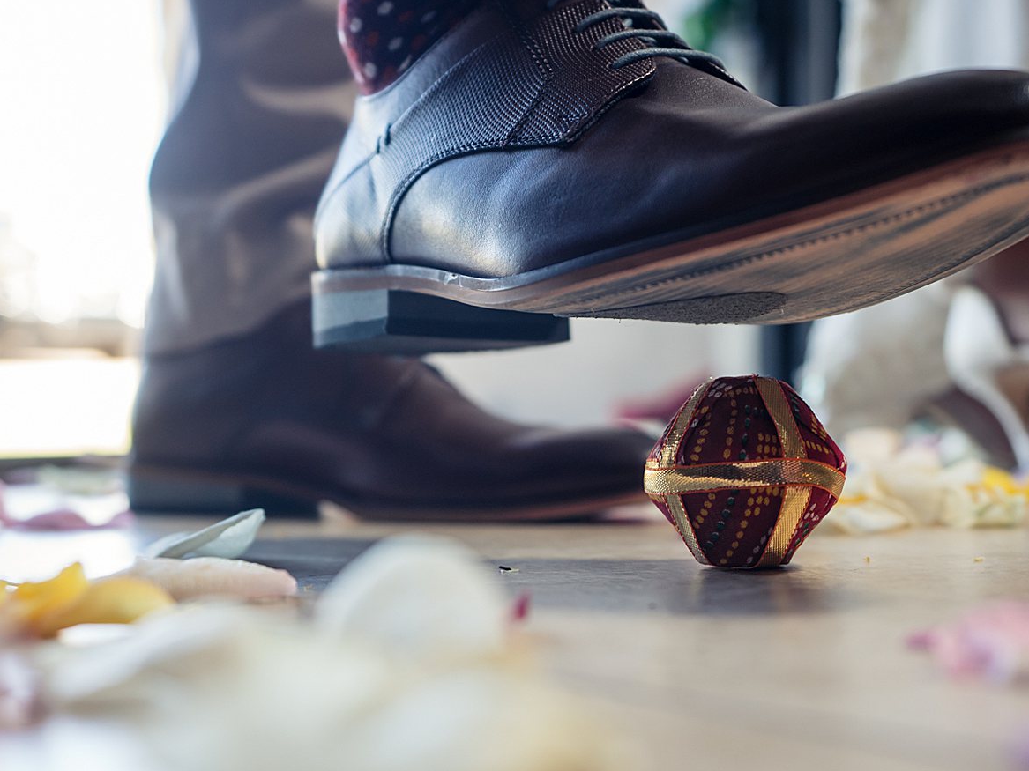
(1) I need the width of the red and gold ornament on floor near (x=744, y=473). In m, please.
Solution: 0.063 m
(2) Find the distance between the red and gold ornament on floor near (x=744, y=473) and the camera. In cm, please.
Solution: I'd estimate 53.3 cm.
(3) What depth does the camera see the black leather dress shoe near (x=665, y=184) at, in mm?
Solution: Depth: 513 mm.
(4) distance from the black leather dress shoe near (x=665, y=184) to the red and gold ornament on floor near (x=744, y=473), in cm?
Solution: My estimate is 9.5 cm.
